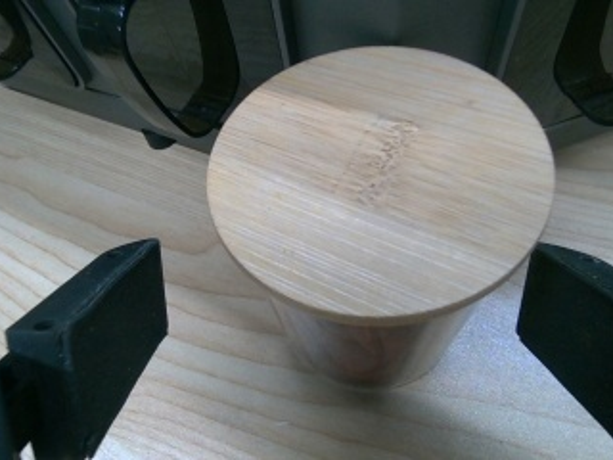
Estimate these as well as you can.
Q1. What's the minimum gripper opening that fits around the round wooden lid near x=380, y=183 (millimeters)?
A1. 65 millimeters or so.

